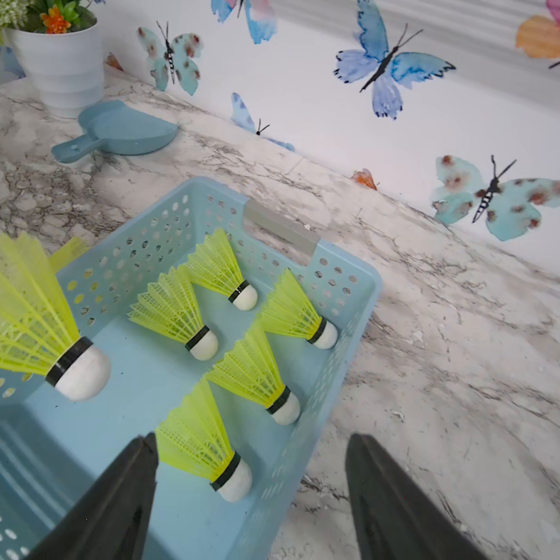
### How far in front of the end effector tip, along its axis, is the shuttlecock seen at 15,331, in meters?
Around 0.044 meters

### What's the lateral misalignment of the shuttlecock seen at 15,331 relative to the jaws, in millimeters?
Left by 96 millimeters

